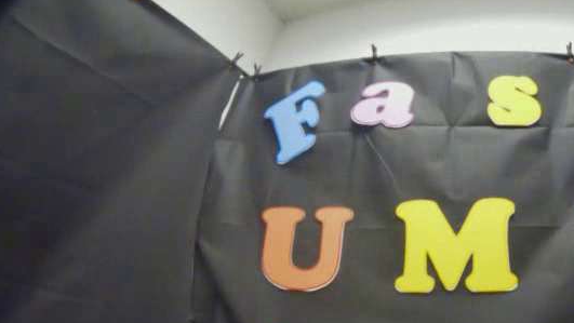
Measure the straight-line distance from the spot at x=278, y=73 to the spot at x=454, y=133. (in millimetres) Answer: 802 mm
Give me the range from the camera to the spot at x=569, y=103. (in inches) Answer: 35.6 in
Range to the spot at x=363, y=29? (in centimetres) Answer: 182.7 cm
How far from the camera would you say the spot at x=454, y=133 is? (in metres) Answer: 1.035 m
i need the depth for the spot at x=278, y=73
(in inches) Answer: 57.9 in
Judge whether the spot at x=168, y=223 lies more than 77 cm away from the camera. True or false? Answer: true
